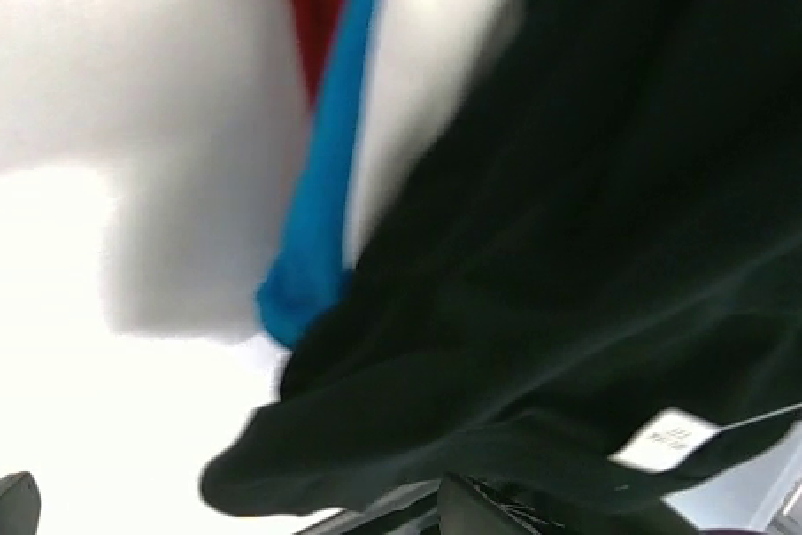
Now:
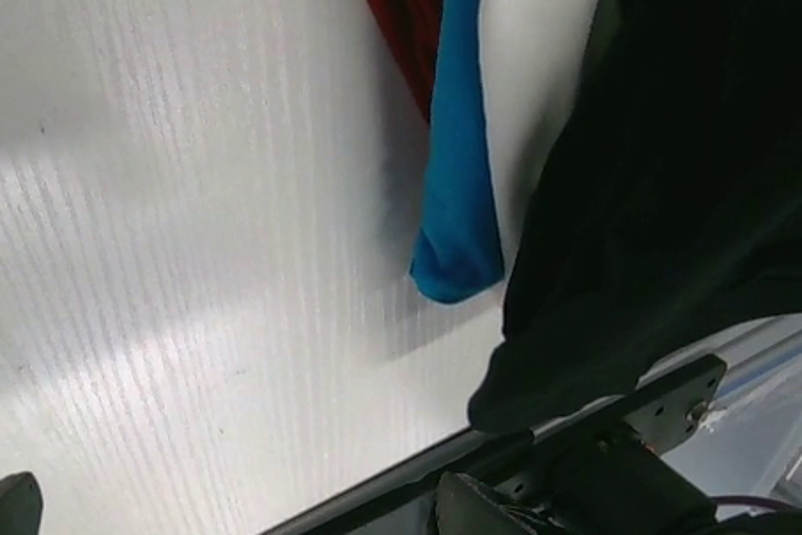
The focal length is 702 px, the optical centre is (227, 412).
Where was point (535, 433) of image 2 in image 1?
hidden
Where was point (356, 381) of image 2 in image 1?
hidden
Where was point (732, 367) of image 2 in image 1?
hidden
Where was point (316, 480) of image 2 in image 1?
hidden
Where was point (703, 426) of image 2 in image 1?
hidden
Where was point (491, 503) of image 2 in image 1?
on the gripper
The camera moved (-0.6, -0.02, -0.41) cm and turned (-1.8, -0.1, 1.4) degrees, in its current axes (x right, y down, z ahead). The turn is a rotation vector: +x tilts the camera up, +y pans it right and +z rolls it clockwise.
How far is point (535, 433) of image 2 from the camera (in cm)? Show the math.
Same point in image 1: hidden, so can't triangulate
Estimated depth ≈ 34.9 cm
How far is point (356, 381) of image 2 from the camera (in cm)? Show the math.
Same point in image 1: hidden, so can't triangulate
Estimated depth ≈ 26.6 cm
